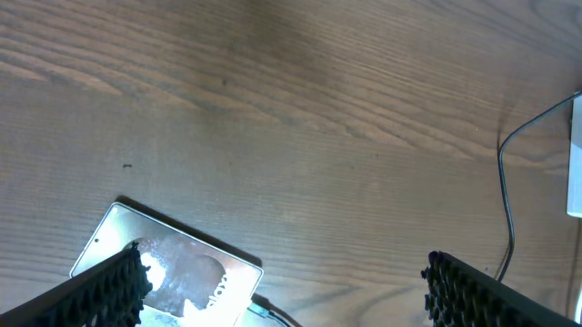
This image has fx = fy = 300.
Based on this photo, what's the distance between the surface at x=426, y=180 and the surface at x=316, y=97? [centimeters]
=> They're about 18.4 centimeters apart.
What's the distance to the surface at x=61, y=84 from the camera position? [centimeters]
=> Depth: 26.7 centimeters.
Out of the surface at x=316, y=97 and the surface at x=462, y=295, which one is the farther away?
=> The surface at x=316, y=97 is further away.
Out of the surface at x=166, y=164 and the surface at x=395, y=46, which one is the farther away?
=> I think the surface at x=395, y=46.
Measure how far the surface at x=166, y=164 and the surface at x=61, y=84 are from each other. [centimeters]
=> 11.6 centimeters
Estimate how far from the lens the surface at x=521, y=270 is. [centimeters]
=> The depth is 44.3 centimeters.
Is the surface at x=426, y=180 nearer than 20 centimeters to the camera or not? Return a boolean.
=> false
